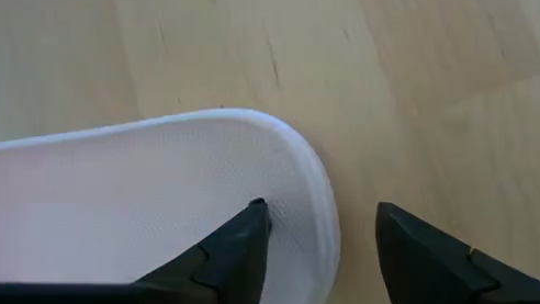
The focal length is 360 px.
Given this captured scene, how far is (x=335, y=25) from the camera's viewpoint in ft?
0.425

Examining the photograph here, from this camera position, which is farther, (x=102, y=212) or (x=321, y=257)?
(x=102, y=212)

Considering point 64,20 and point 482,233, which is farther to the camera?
point 64,20

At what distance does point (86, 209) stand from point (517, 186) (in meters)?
0.153

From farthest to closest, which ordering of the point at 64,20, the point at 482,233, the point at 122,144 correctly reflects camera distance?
the point at 64,20 → the point at 122,144 → the point at 482,233

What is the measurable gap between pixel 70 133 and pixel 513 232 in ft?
0.535

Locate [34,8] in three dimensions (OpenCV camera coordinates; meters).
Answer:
(-0.108, -0.066, 0.169)

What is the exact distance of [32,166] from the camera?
0.484 feet

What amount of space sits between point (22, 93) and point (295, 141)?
13.2 centimetres

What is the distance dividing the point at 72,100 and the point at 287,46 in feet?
0.314

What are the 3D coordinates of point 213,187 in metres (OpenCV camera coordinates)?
(-0.019, 0.012, 0.124)

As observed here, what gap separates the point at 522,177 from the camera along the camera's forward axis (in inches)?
4.24

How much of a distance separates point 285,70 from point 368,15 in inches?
1.40

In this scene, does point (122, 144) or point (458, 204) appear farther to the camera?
point (122, 144)

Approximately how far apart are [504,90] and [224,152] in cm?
9.5

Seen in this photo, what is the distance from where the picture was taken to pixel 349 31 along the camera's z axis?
12.8 cm

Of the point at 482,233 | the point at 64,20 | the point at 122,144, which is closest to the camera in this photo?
the point at 482,233

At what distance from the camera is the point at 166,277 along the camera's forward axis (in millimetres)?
62

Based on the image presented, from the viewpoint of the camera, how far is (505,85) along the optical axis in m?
0.112

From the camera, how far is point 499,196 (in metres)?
0.109

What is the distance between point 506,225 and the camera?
0.107 metres

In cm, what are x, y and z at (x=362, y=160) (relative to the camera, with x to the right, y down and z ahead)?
(3.2, 0.3, 12.2)

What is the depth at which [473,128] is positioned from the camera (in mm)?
113
